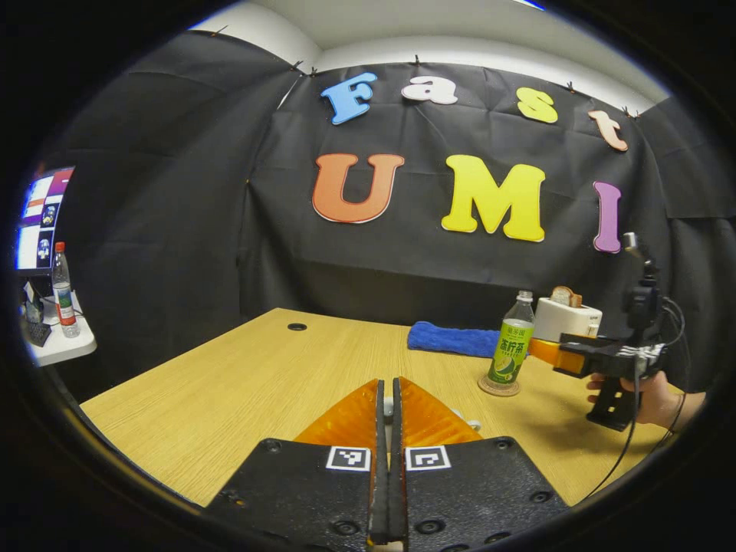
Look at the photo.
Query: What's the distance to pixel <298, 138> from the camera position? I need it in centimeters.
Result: about 81.2 cm
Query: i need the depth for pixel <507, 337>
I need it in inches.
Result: about 13.9 in
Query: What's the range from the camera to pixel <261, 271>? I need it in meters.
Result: about 0.833 m
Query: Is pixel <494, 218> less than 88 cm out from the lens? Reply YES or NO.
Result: YES
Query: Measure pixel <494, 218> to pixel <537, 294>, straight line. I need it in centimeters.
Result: about 30.6 cm
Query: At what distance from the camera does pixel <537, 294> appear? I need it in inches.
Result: about 25.1 in
